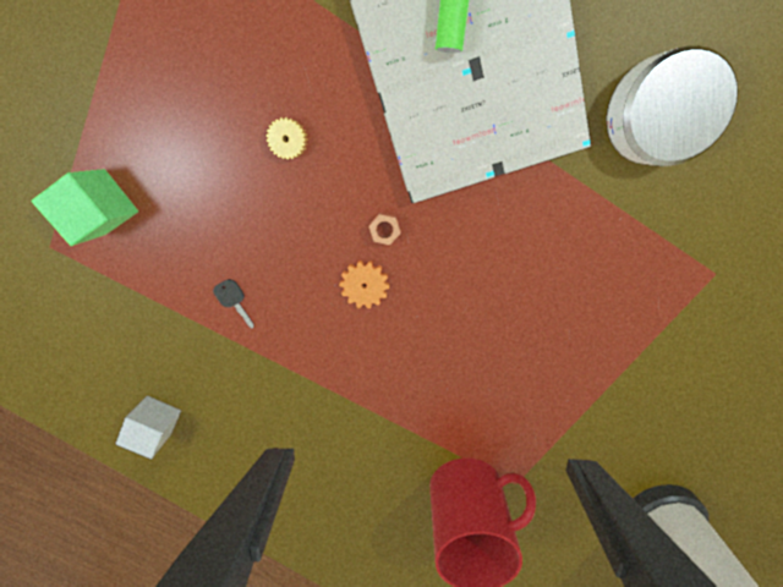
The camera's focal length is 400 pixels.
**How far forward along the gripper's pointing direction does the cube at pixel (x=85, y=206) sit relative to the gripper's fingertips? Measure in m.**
0.242 metres

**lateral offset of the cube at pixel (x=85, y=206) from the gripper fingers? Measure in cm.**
Left: 27.8 centimetres

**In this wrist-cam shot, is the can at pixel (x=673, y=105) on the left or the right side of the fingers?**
Right

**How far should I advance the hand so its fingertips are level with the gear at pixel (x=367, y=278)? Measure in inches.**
11.0 inches

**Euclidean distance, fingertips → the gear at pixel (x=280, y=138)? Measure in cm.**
31.1 centimetres

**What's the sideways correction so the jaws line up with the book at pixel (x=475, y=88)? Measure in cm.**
Right: 4.8 centimetres

